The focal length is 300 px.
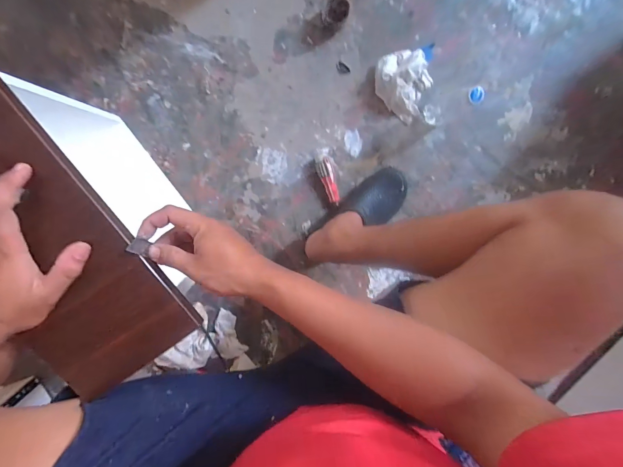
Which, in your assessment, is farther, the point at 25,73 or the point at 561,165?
the point at 561,165

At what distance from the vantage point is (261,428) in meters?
0.376

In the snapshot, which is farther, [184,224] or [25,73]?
[25,73]

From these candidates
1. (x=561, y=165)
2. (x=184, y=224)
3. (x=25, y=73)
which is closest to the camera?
(x=184, y=224)

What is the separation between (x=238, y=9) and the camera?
0.643m

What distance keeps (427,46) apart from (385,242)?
494 millimetres

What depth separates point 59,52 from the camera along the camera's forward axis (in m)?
0.623

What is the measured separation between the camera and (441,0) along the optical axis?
0.672 metres

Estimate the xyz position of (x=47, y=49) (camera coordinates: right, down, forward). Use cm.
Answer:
(-53.8, -37.5, 62.0)

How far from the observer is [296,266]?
2.449ft

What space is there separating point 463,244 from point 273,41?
0.578 m

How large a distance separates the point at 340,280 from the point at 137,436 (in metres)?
0.514

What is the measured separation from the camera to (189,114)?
2.210ft

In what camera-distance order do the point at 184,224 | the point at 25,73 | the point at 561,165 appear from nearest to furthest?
the point at 184,224, the point at 25,73, the point at 561,165

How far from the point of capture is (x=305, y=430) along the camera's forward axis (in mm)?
315

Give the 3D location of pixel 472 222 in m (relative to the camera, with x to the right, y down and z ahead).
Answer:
(0.199, -0.013, 0.376)

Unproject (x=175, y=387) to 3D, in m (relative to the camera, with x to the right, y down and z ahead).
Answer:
(-0.178, 0.202, 0.398)

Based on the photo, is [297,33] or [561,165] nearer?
[297,33]

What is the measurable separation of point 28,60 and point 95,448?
0.748 m

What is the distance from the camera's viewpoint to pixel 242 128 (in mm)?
682

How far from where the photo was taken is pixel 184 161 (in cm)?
68.7

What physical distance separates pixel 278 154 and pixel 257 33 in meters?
0.256

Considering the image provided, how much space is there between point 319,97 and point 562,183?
2.117 feet
